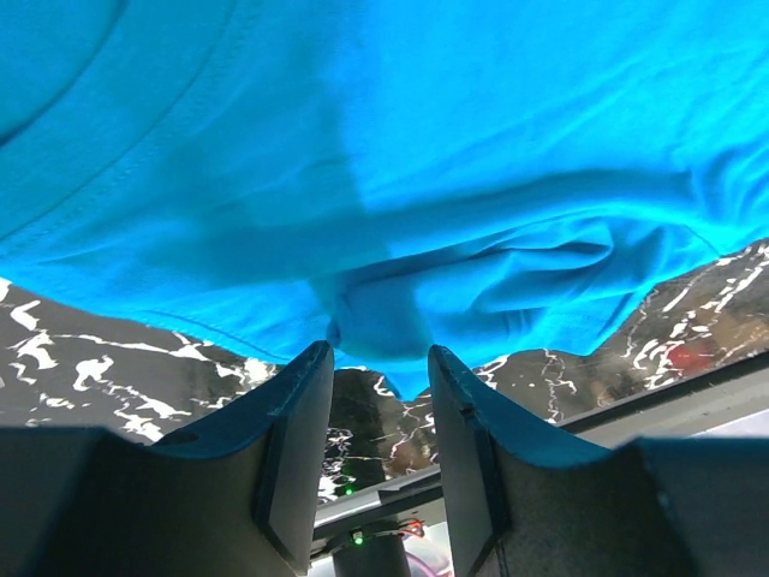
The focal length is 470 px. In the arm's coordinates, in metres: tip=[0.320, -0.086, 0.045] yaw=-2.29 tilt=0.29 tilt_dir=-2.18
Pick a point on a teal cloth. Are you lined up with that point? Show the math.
Teal cloth: pixel (386, 179)
Spot straight below the gripper: (358, 289)
Error right in the picture ≈ 0.010 m
Error up in the picture ≈ 0.042 m
Picture right, in the arm's axes = (cos(yaw), sin(yaw)) = (cos(-2.29), sin(-2.29)) = (-0.659, -0.752)
Picture up, in the arm's axes = (-sin(yaw), cos(yaw)) = (0.752, -0.659)
Move = error right × picture right + error up × picture up = 0.010 × (-0.659, -0.752) + 0.042 × (0.752, -0.659) = (0.025, -0.035) m
Target = tip + move = (0.320, -0.086) + (0.025, -0.035) = (0.345, -0.121) m
Distance to move = √(0.025² + (-0.035)²) = 0.043 m
Lined up (within 0.02 m)? 0.043 ≥ 0.02, so no
